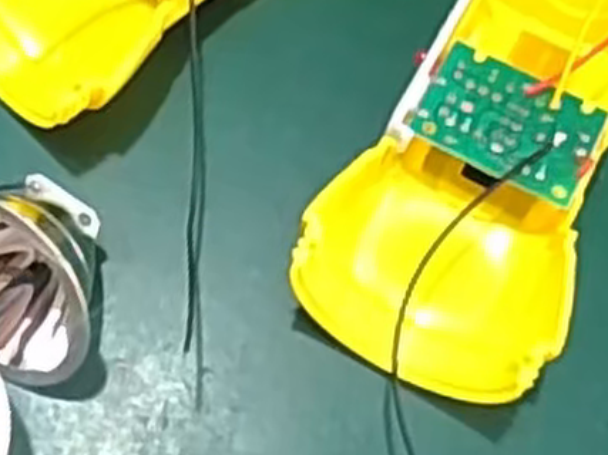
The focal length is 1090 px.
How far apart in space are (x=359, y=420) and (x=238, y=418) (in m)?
0.025

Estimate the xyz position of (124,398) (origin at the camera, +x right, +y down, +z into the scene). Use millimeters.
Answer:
(-38, 36, 232)

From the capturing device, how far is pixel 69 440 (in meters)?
0.228

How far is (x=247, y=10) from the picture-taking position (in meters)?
0.264

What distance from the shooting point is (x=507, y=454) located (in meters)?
0.237

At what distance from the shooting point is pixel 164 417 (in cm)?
23.2

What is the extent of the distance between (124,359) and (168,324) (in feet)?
0.040

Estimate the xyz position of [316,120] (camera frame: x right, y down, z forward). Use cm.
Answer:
(0.3, -2.5, 25.6)

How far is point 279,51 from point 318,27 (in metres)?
0.011

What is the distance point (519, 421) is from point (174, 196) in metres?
0.088

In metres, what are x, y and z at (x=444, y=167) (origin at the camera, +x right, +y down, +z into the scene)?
(0.030, -0.014, 0.245)

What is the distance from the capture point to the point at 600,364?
0.801ft

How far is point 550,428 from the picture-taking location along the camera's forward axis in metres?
0.239

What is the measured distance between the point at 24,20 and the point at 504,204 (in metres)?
0.115

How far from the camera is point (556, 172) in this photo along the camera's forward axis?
22.9 centimetres

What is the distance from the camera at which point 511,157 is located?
22.9 cm

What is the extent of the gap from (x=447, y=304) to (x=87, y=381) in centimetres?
7.7

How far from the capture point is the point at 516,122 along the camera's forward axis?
232 mm
